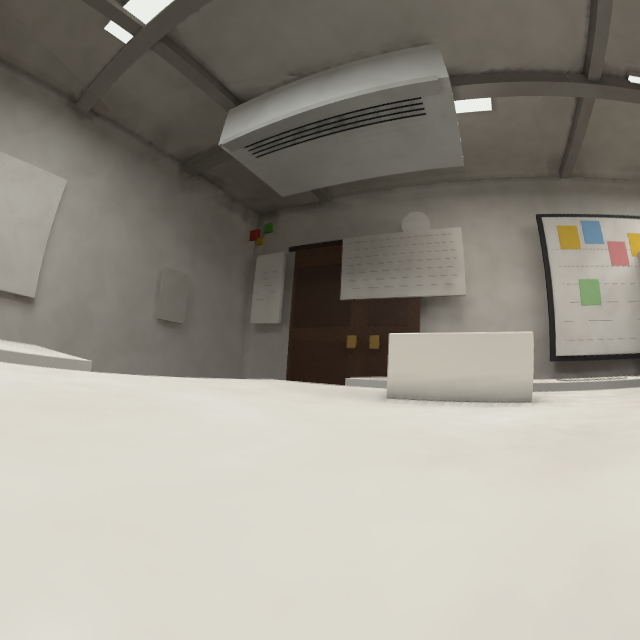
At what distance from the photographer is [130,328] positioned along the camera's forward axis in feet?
8.724

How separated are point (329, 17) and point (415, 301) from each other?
263.8cm

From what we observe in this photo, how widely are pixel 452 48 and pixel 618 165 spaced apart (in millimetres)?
2444

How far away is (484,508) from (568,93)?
9.555ft

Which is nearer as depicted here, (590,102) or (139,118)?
(590,102)

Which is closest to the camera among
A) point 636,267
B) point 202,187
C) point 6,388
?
point 6,388

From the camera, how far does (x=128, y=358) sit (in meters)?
2.625

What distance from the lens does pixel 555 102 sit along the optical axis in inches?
64.94

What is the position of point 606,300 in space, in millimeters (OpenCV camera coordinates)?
(2754, -187, 2098)

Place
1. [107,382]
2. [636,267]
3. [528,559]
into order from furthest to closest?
[636,267], [107,382], [528,559]

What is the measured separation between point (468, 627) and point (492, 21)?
2.578m

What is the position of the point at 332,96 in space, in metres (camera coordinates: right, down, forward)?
(0.081, -1.455, 1.669)

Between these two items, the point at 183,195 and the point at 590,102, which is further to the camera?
the point at 183,195

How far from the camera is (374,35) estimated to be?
59.17 inches

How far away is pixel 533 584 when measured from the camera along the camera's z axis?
3.4 cm

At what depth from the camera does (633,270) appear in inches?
77.10

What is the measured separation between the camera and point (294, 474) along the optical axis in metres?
0.110

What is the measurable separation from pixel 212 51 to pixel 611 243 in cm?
398.5

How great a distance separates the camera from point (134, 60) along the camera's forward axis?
1.452 meters

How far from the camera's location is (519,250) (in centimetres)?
277.2

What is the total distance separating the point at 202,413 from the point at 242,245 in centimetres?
424.2

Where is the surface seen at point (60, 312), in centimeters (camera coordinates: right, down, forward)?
(-219.3, -6.3, 199.6)

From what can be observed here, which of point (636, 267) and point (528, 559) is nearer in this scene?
point (528, 559)
